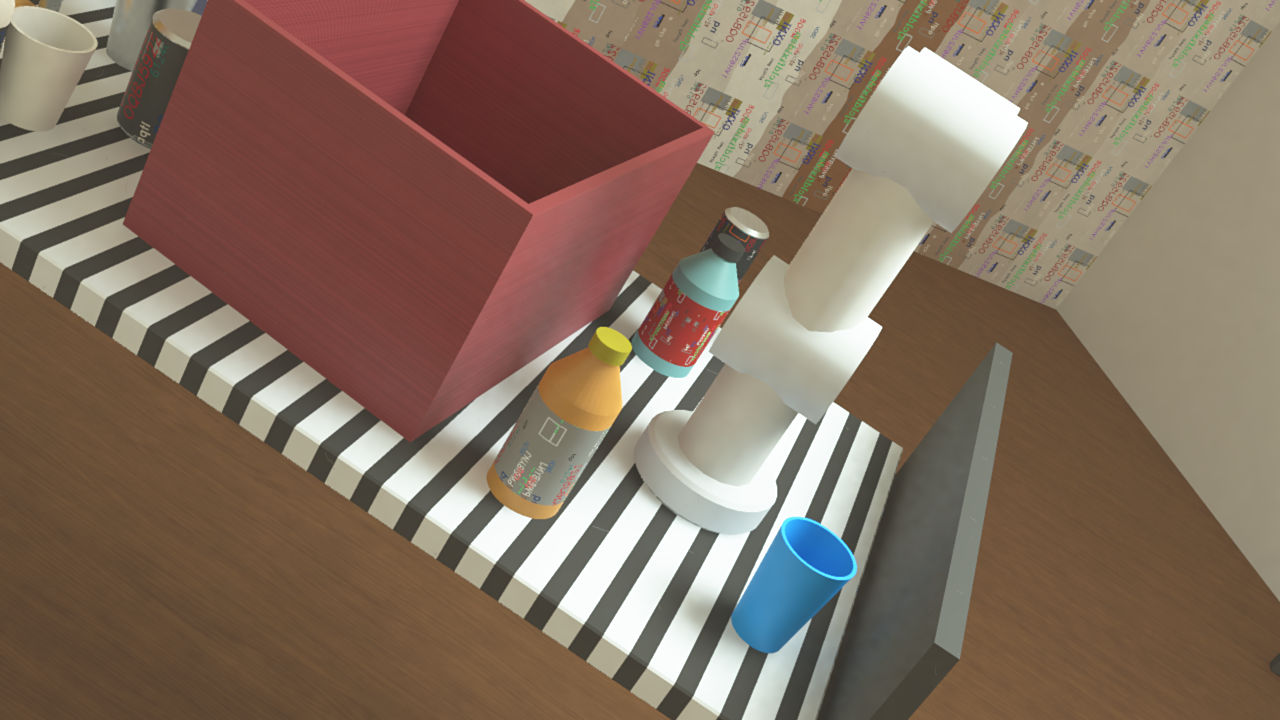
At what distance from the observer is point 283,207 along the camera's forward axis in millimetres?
1078

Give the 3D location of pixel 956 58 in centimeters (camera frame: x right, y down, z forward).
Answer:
(99.5, -94.8, 442.8)

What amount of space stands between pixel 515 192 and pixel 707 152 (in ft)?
10.078

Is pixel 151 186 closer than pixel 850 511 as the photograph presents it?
Yes

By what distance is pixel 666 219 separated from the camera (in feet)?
13.005

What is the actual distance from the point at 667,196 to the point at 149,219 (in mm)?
476

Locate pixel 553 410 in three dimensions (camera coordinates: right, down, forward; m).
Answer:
(-0.065, 0.038, 1.052)

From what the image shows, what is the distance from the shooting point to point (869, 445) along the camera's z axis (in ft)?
4.915

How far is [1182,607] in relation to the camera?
359.7 centimetres

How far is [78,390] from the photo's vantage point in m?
2.206

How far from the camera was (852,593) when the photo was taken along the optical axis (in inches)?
48.93

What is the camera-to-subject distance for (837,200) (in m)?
1.110

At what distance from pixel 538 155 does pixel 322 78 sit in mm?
409

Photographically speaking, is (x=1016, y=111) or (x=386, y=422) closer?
(x=386, y=422)

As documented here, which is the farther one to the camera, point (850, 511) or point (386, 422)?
point (850, 511)

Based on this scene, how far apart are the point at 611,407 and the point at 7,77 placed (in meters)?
0.575

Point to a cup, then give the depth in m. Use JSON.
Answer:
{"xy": [41, 67], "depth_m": 1.146}

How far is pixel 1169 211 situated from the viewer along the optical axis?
4763 mm
